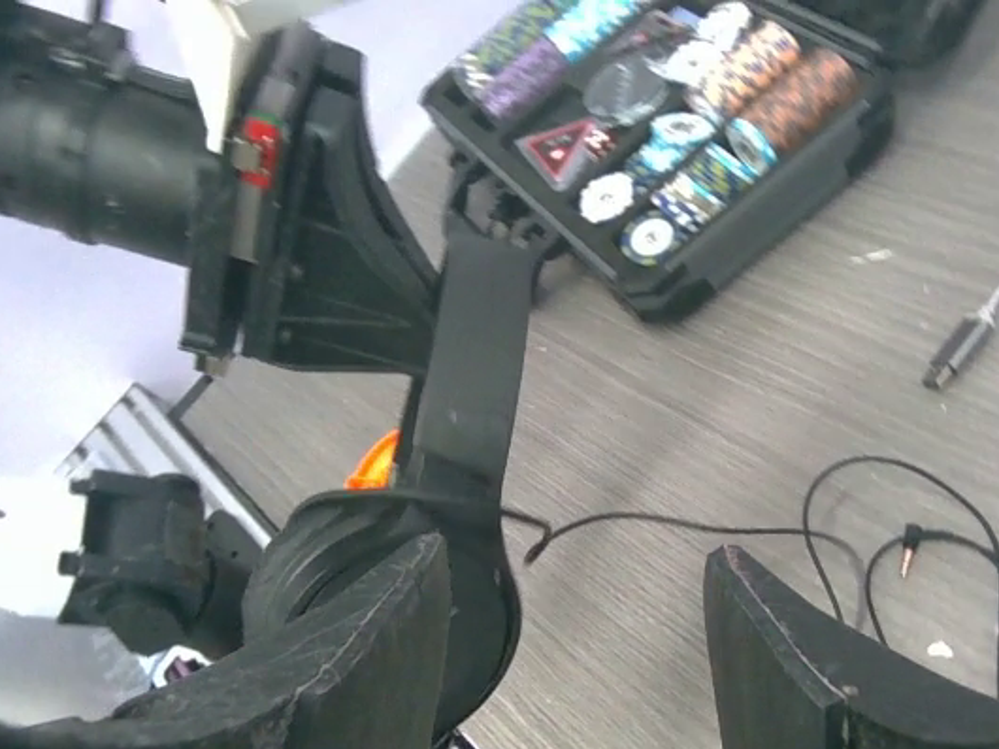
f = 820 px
- Which way, left or right, is the correct direction to pan the camera to centre the plug located at (967, 338)?
- Right.
- If the gripper moves left in the camera's view, relative to the plug located at (967, 338) is it heading toward it or away from it?
- Away from it.
